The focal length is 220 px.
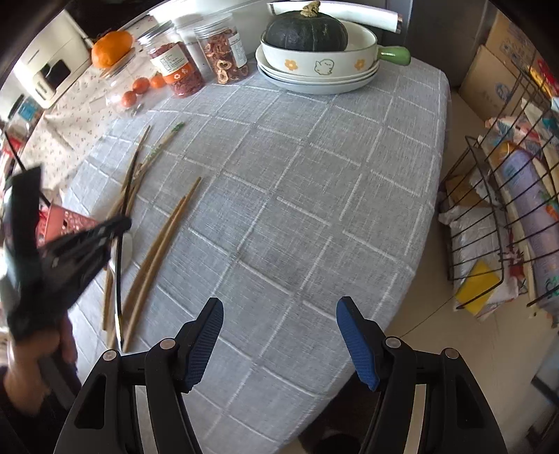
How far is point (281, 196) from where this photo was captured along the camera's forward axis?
0.674 ft

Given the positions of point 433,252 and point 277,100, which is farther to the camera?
point 433,252

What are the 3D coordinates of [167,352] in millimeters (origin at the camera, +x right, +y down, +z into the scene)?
(-42, 40, 65)

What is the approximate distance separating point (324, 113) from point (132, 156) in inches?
11.41

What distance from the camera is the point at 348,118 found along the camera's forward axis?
21.3 cm

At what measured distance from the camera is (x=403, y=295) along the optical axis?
6.71 inches

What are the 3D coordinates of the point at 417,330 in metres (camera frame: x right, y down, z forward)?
(0.310, 0.192, 0.391)

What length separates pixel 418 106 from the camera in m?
0.201

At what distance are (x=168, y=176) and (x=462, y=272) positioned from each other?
1.683 feet

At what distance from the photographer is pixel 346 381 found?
16.0 cm

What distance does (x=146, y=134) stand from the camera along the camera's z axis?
0.862 feet

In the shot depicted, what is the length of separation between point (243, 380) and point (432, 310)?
1.457 feet

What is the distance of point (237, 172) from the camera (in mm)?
219

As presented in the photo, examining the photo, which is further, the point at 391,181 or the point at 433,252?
the point at 433,252

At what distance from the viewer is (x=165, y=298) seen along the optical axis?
0.203 m

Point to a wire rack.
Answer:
(506, 210)

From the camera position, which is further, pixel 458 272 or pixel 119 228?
pixel 458 272

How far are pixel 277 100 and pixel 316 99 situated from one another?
0.168ft
